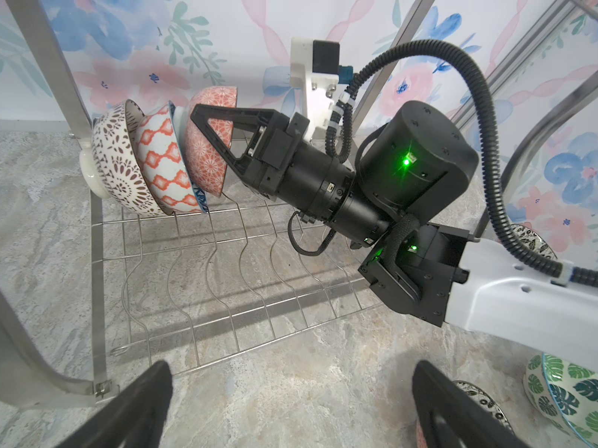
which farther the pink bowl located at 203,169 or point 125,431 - the pink bowl located at 203,169
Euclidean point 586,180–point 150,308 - 32.1 inches
